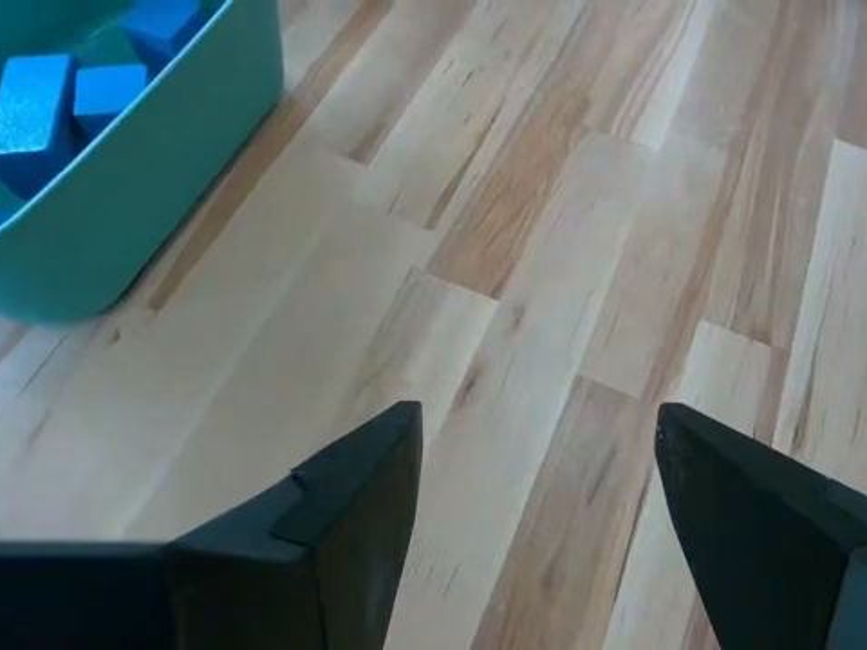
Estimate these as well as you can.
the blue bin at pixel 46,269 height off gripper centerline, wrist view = up by 6 millimetres
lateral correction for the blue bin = left by 168 millimetres
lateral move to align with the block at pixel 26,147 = left by 209 millimetres
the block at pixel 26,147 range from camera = 243 millimetres
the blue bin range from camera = 202 millimetres
